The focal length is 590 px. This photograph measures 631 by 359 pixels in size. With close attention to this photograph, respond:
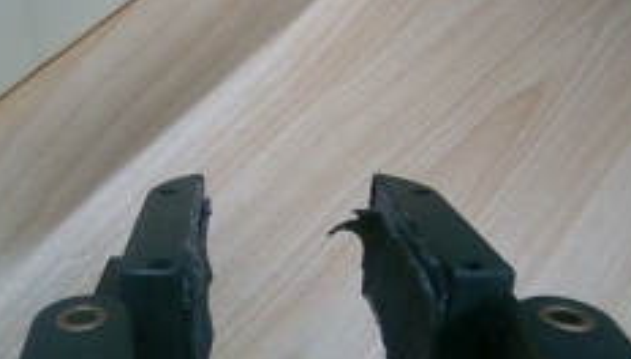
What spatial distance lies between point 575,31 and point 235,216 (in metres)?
0.166

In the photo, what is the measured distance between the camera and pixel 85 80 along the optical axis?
0.604 ft

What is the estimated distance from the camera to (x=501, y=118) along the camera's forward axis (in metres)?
0.227

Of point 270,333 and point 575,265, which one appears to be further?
point 575,265

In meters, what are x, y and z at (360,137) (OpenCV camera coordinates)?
(0.014, -0.014, 0.205)

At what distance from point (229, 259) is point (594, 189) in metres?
0.136

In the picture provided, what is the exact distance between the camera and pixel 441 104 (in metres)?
0.221

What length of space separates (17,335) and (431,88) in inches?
6.31

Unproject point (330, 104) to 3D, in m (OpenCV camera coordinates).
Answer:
(0.004, -0.025, 0.207)

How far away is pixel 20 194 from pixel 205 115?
0.062 m

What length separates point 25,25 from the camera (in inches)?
6.18

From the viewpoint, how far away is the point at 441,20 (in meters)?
0.240

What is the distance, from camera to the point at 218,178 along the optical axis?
0.601 feet

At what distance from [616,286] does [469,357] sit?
0.500 ft

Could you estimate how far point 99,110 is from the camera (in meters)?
0.181

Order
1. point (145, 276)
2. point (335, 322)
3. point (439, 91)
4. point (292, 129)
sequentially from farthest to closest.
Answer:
point (439, 91), point (292, 129), point (335, 322), point (145, 276)

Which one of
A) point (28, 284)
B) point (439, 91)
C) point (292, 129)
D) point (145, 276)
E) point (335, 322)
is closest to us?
point (145, 276)

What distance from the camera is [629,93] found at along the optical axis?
0.251 meters

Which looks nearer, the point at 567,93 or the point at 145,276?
the point at 145,276

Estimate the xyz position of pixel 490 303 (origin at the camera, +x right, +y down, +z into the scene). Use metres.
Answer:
(0.022, 0.016, 0.077)

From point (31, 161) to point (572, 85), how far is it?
0.654ft

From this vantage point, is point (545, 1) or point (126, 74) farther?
point (545, 1)

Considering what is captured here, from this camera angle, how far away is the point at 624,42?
0.263 meters
